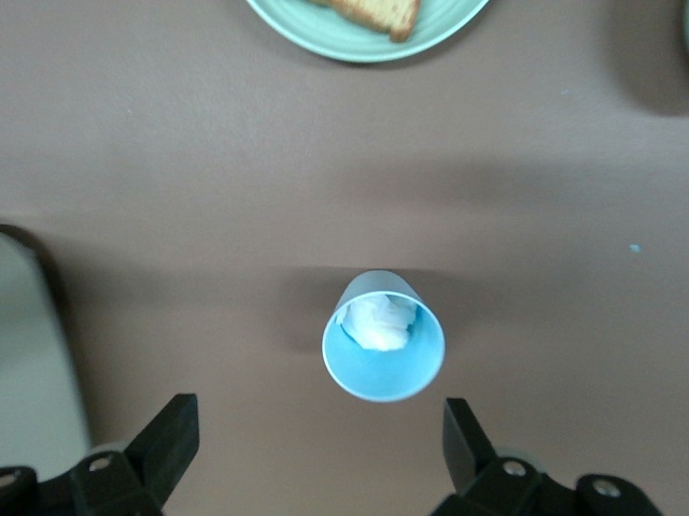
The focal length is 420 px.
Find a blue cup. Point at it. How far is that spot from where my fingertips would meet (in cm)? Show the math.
Where the fingertips would meet: at (321, 420), depth ≈ 16.4 cm
Blue cup: at (383, 376), depth ≈ 29.4 cm
Ahead = object depth - fingertip depth = 29.4 - 16.4 = 13.0 cm
Right of the fingertips ≈ 3.6 cm
Down from the fingertips ≈ 1.8 cm
Distance = √(ahead² + right² + down²) = √(13.0² + 3.6² + 1.8²) = 13.6 cm
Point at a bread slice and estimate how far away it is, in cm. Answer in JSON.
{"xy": [393, 16], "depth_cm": 27.2}
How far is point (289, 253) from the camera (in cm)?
33.6
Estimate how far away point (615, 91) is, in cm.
29.9
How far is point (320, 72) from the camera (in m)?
0.300
